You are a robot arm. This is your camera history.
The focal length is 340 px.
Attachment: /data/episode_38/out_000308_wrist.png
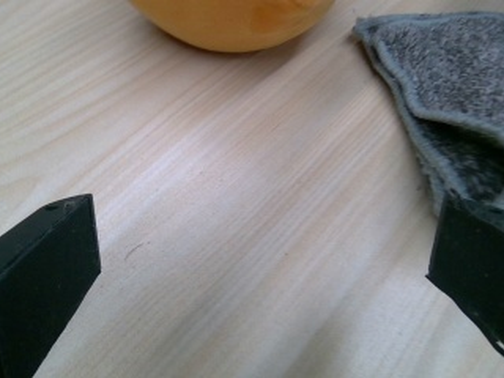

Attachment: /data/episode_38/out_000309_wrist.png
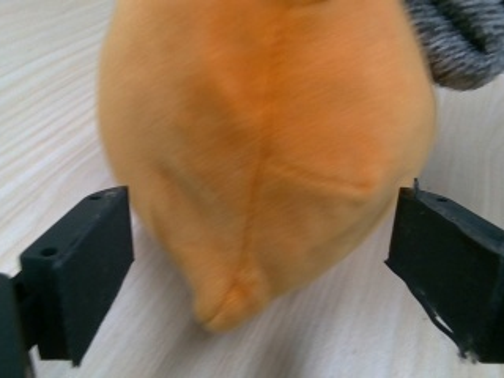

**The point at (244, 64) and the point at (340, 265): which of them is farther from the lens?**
The point at (340, 265)

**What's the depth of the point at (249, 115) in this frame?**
3 inches

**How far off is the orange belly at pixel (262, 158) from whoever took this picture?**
3 inches

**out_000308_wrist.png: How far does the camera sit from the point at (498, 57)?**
7 inches

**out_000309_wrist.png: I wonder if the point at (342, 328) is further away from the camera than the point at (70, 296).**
Yes

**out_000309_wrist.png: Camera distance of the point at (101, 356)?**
5 inches

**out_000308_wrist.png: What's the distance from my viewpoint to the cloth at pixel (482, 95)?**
7 inches

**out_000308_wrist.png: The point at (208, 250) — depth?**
6 inches

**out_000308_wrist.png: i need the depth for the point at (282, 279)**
5 inches

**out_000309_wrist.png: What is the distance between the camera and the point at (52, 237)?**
3 inches

